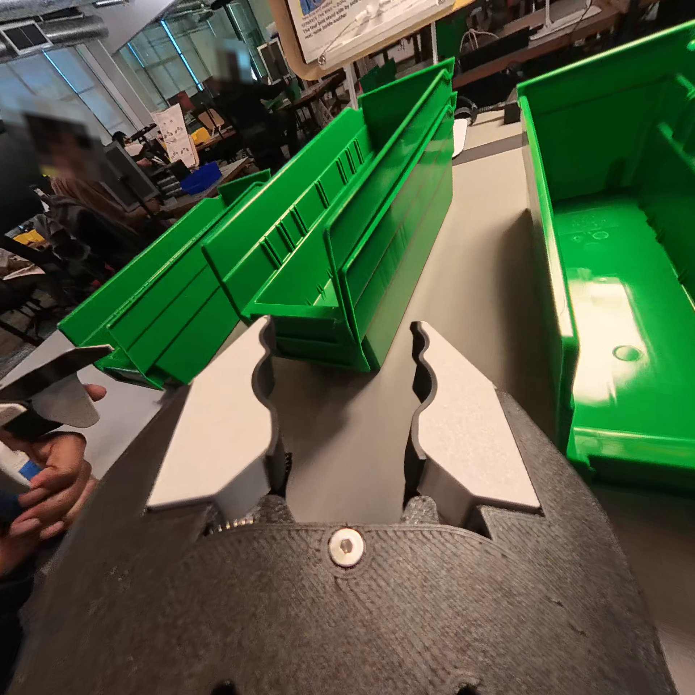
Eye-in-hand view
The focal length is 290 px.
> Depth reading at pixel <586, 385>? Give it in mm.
173 mm
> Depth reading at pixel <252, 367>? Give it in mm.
98 mm
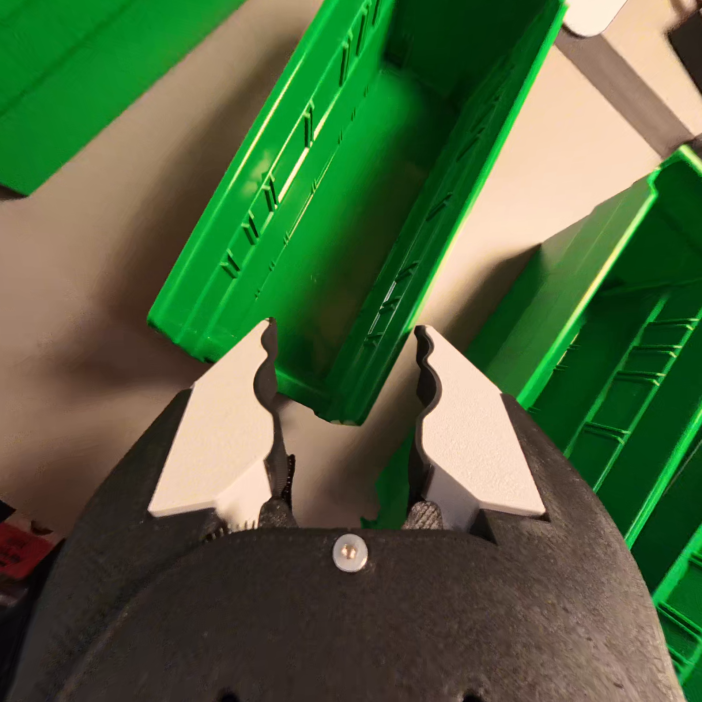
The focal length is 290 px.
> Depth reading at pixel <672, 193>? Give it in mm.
185 mm
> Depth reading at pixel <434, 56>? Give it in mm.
223 mm
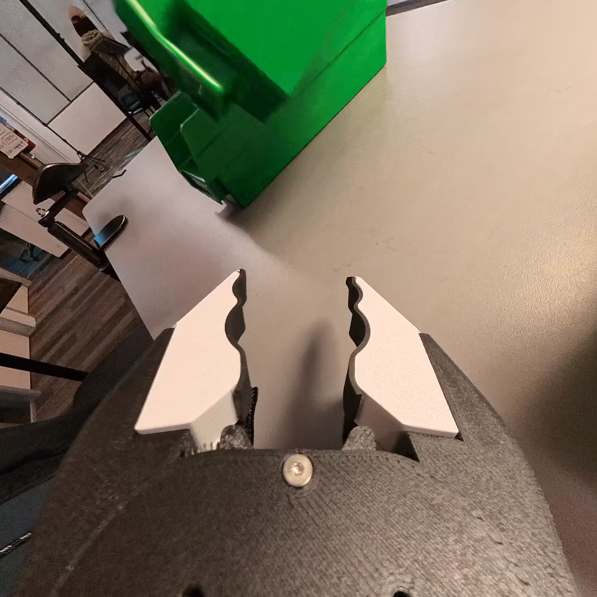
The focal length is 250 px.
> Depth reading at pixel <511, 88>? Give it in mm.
214 mm
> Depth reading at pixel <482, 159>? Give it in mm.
192 mm
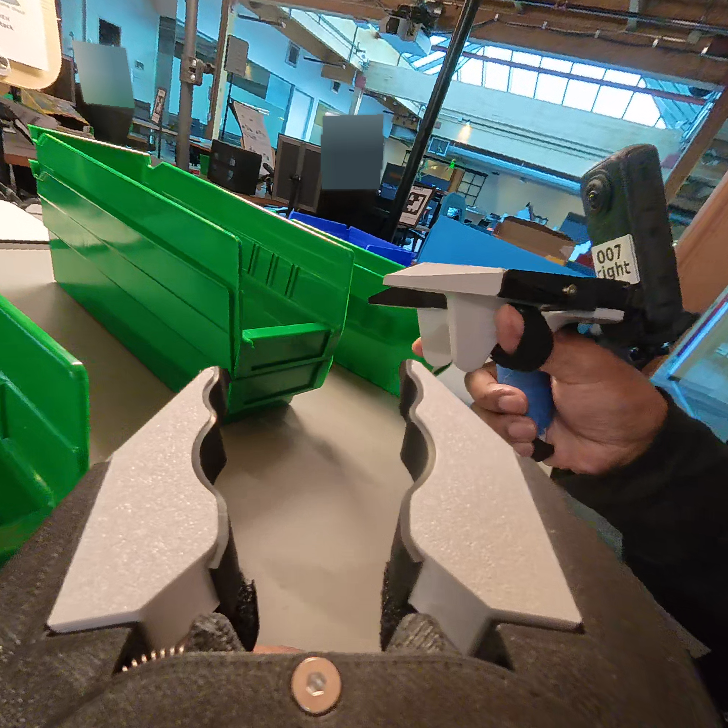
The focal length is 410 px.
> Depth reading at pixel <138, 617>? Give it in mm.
54 mm
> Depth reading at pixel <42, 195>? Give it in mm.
341 mm
